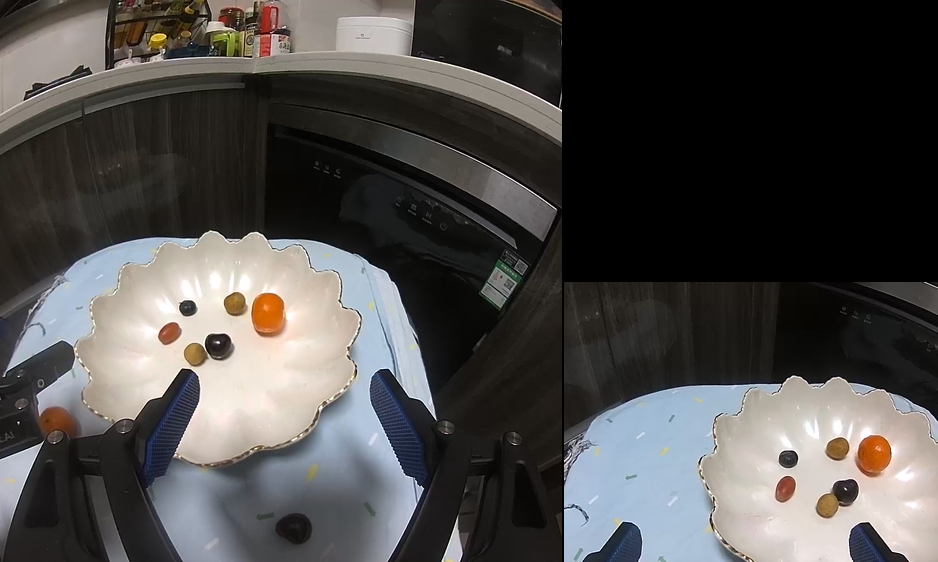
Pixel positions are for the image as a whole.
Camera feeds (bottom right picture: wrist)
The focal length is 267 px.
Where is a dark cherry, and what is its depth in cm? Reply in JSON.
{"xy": [845, 491], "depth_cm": 25.9}
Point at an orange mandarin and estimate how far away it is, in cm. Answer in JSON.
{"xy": [874, 454], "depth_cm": 27.7}
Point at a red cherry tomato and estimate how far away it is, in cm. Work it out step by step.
Position in the image: (784, 489)
Edges: (779, 501), (791, 476)
Apparent size = sqrt((791 - 779)^2 + (501 - 476)^2) = 28 px
True size: about 2.8 cm
Depth = focal length * true size / apparent size = 267 * 2.8 / 28 = 26.7 cm
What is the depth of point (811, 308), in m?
0.512
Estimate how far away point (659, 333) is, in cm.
46.2
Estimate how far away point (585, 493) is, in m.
0.276
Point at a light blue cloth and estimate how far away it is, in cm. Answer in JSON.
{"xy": [644, 459], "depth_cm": 31.9}
